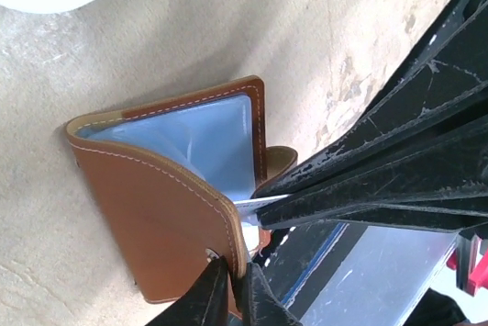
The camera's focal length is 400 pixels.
If the gripper were to line up with the card holder at (154, 161), would it shift left or right? Reply in plain English. -> Hmm, left.
